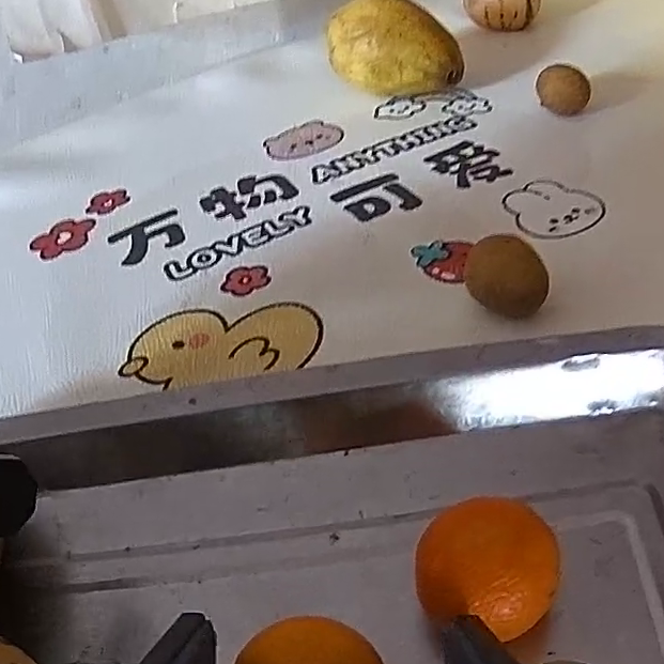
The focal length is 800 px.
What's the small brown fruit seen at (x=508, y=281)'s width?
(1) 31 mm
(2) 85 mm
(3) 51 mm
(1) 31 mm
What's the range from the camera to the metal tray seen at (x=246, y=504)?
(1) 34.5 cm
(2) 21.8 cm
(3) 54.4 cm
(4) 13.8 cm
(2) 21.8 cm
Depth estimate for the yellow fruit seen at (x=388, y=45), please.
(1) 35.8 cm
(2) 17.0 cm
(1) 35.8 cm
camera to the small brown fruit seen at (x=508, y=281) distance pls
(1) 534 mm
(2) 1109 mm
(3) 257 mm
(3) 257 mm
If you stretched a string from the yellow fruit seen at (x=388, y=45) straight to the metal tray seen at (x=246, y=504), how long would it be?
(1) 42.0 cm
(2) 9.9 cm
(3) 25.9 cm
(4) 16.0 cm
(3) 25.9 cm
